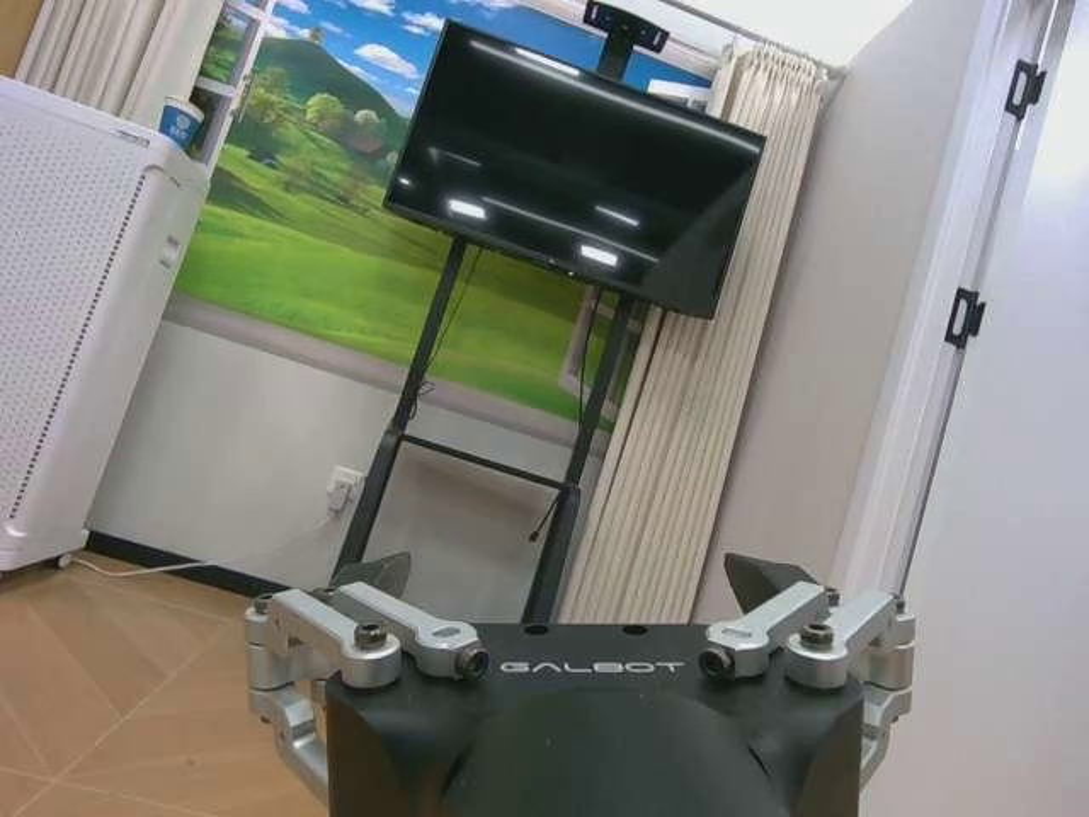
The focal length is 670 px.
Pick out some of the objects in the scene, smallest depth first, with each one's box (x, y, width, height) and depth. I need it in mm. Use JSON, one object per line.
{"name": "white door", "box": [864, 2, 225, 815], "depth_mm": 1346}
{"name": "black door hinge", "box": [944, 288, 43, 61], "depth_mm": 1408}
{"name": "white air purifier", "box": [0, 78, 208, 492], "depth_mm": 1430}
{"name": "black door hinge", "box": [1006, 60, 40, 61], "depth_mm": 1453}
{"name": "blue paper cup", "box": [160, 97, 44, 53], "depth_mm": 1547}
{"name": "beige curtain", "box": [17, 0, 204, 128], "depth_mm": 1773}
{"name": "black flat-screen television", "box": [385, 22, 379, 295], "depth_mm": 1816}
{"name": "beige curtain", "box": [560, 46, 265, 577], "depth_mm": 1933}
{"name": "black metal TV stand", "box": [334, 0, 335, 621], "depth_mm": 1937}
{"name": "white power plug", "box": [327, 466, 35, 46], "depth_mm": 1937}

